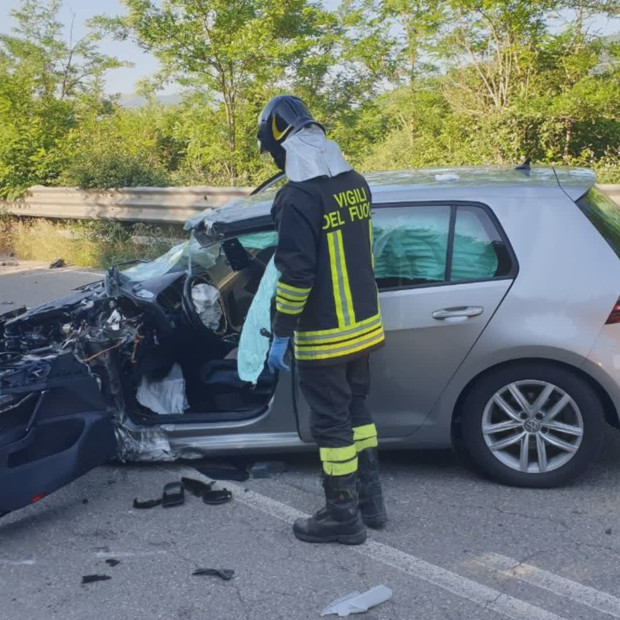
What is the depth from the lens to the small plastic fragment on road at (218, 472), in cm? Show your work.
Opposite edges: (195, 469), (250, 472)
True span parallel to the image plane ≈ 28.8 cm
Span in pixels = √((250 − 195)² + (472 − 469)²) = 55 px
Focal length ≈ 830 px
Depth = focal length × true span ÷ span in pixels = 830 × 28.8 ÷ 55 = 434.6 cm
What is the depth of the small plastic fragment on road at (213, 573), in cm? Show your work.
Opposite edges: (191, 572), (234, 577)
True span parallel to the image plane ≈ 17.2 cm
Span in pixels = √((234 − 191)² + (577 − 572)²) = 43 px
Depth = focal length × true span ÷ span in pixels = 830 × 17.2 ÷ 43 = 332.0 cm
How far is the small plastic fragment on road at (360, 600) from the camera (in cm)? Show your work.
Opposite edges: (320, 615), (392, 592)
True span parallel to the image plane ≈ 27.4 cm
Span in pixels = √((392 − 320)² + (615 − 592)²) = 76 px
Depth = focal length × true span ÷ span in pixels = 830 × 27.4 ÷ 76 = 299.2 cm
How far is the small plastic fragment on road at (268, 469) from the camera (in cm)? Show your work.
Opposite edges: (250, 470), (285, 468)
True span parallel to the image plane ≈ 18.5 cm
Span in pixels = √((285 − 250)² + (470 − 468)²) = 35 px
Depth = focal length × true span ÷ span in pixels = 830 × 18.5 ÷ 35 = 438.7 cm
